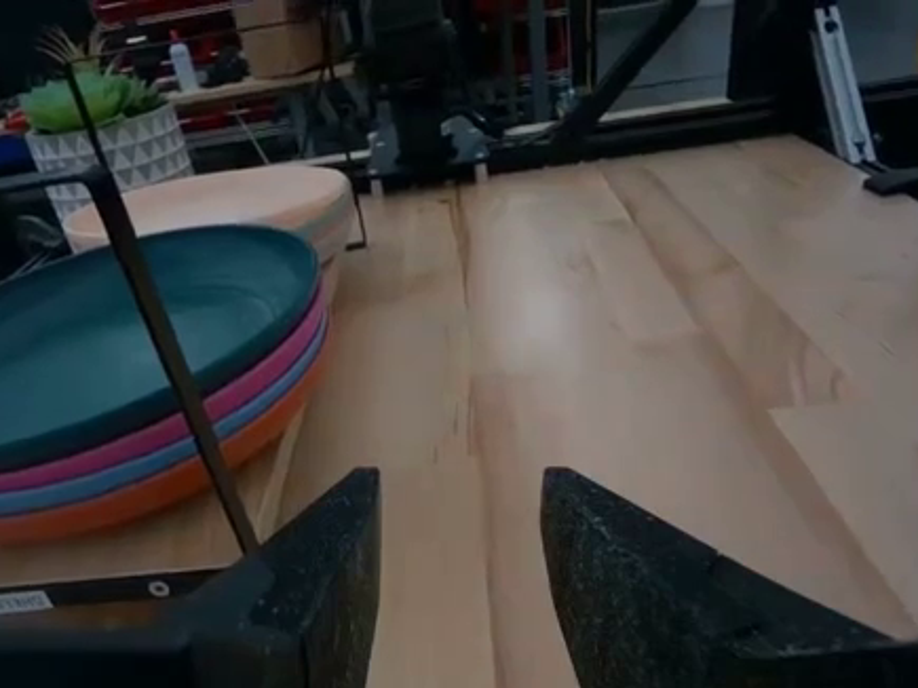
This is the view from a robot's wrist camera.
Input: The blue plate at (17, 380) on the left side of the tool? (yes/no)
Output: Yes.
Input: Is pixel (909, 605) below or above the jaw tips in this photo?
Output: Below.
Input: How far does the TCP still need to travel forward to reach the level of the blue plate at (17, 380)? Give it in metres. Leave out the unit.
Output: 0.217
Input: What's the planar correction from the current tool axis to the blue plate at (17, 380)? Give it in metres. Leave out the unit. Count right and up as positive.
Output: -0.203, -0.056
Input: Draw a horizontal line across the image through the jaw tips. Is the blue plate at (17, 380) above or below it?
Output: Above.
